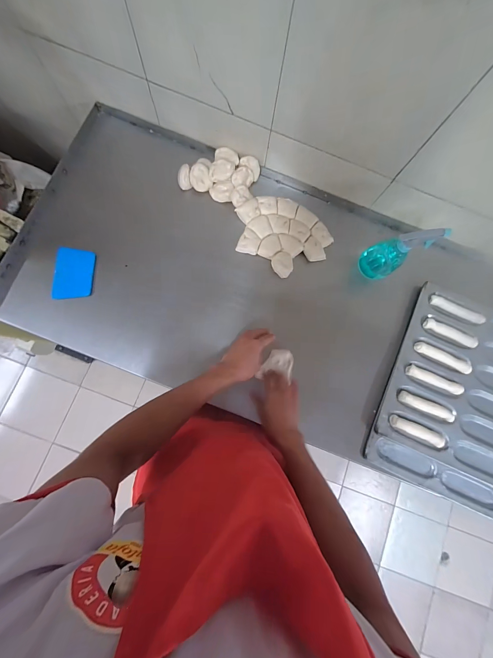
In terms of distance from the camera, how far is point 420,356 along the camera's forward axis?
0.63 metres

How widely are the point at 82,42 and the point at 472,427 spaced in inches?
47.43

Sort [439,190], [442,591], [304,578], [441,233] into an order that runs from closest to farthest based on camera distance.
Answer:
[304,578] < [441,233] < [439,190] < [442,591]

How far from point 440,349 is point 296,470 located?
18.77 inches

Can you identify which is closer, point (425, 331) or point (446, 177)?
point (446, 177)

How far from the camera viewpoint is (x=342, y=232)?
734mm

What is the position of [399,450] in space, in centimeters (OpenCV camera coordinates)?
(35.9, 28.5, 61.6)

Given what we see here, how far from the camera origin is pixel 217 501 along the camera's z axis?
27.7cm

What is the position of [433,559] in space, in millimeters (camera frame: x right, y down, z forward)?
(935, 1148, 1309)

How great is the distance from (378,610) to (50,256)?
0.89 metres

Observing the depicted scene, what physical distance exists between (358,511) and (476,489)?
96.7 centimetres

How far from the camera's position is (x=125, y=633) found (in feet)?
0.50

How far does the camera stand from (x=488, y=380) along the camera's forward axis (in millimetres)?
637

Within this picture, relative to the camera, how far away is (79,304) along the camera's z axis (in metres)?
0.63

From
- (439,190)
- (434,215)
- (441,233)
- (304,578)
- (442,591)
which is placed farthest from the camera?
(442,591)

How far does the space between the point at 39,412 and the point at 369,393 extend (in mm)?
1737

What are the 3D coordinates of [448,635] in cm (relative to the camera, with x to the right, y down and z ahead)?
(95.8, 145.6, 124.8)

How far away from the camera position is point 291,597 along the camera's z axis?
0.614 ft

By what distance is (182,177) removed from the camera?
0.66 meters

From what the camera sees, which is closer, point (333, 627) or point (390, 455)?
point (333, 627)

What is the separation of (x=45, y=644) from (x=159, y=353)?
50.3 centimetres

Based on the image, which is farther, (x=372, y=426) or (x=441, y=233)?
(x=372, y=426)

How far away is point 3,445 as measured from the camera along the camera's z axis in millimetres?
1380
